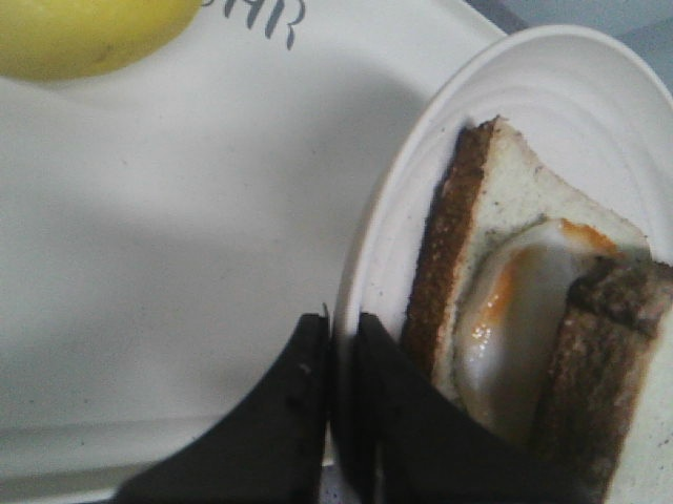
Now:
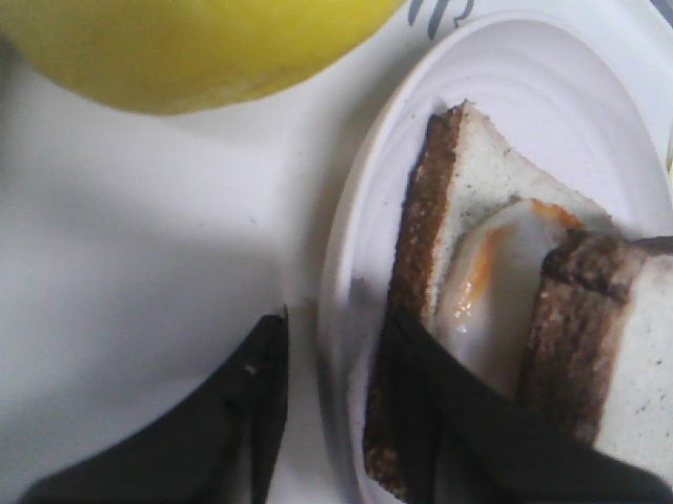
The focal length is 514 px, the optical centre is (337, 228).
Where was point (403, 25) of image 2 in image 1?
[243, 30]
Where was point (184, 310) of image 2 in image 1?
[72, 222]
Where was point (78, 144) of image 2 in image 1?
out of view
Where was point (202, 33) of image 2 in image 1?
[44, 25]
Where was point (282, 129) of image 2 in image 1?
[144, 102]
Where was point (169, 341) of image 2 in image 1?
[62, 243]
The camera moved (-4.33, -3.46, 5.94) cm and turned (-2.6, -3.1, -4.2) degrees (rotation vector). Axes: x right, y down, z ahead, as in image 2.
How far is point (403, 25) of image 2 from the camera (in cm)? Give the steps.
In image 1: (243, 30)
Lens distortion: small
With the camera's turn undone = (243, 30) rotated by (2.6, 3.1, 4.2) degrees = (286, -1)
Parallax in x = 286 - 403 = -117 px
Pixels from centre = 286 - 337 = -51 px
Depth = (focal length * move right - pixels from centre * move ahead) / parallax = (514 * (-4.33) - (-51) * 5.94) / (-117) = (-2225.62 - (-302.94)) / (-117) = -1922.68 / (-117) = 16.4 cm
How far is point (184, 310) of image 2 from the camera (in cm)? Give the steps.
In image 1: (72, 222)
Lens distortion: small
With the camera's turn undone = (72, 222) rotated by (2.6, 3.1, 4.2) degrees = (108, 181)
Parallax in y = 181 - 310 = -129 px
Pixels from centre = 181 - 228 = -47 px
Depth = (focal length * move down - pixels from centre * move ahead) / parallax = (514 * (-3.46) - (-47) * 5.94) / (-129) = (-1778.44 - (-279.18)) / (-129) = -1499.26 / (-129) = 11.6 cm
